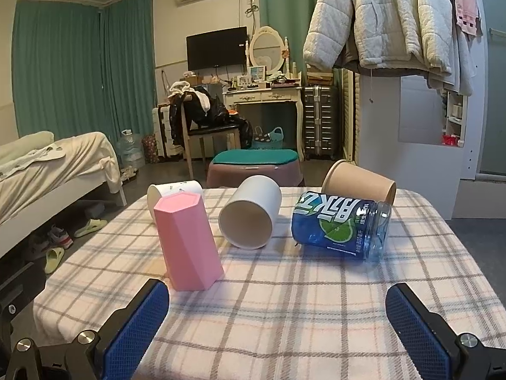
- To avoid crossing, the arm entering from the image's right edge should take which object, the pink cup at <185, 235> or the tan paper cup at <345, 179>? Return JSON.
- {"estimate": "the tan paper cup"}
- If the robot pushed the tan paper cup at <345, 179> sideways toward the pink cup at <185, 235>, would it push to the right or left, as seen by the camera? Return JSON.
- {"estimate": "left"}
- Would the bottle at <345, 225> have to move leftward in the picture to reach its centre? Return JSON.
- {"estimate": "yes"}
